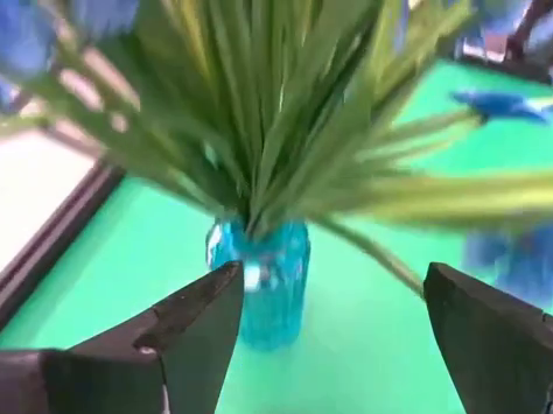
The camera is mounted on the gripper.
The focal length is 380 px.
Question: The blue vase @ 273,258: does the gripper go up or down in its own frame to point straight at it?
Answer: You'd move down.

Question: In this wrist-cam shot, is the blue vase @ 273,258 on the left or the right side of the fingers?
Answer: Should be left.

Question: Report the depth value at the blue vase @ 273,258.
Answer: Around 0.168 metres.

